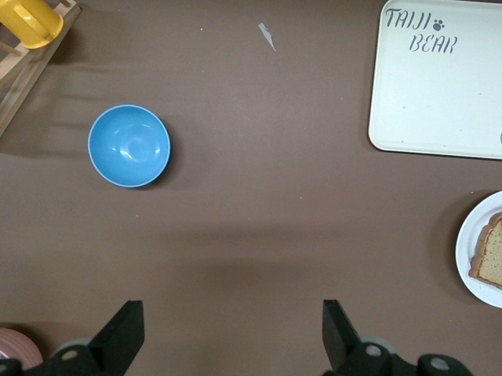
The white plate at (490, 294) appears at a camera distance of five hundred fifty-five millimetres.
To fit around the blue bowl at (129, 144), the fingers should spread one hundred thirty-one millimetres.
